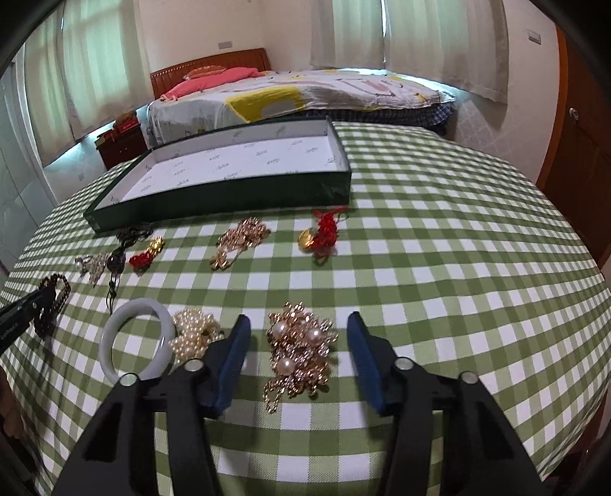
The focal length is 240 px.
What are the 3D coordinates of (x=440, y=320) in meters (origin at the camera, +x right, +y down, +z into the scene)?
(0.089, 0.036, 0.123)

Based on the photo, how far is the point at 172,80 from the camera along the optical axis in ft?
5.09

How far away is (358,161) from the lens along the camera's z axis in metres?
0.27

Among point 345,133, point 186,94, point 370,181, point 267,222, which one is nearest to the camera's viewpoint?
point 267,222

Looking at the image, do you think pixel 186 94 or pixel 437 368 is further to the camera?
pixel 186 94

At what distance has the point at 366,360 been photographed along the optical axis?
0.09m

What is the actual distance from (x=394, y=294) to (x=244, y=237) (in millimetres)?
121

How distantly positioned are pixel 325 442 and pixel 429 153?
385mm

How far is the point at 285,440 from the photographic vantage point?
8.9 cm

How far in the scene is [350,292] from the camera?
0.476 feet

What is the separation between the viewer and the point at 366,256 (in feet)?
0.54

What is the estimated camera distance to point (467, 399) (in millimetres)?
51

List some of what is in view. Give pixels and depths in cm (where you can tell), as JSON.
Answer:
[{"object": "white jade bangle", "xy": [133, 339]}, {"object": "gold brooch", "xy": [239, 240], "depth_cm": 18.3}]

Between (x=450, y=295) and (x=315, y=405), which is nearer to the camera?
(x=315, y=405)

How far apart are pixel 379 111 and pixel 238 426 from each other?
992mm

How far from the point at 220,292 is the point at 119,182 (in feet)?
0.97

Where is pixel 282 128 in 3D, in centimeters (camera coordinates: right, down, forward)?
(-2.4, -21.7, 33.3)

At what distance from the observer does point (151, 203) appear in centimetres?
20.1
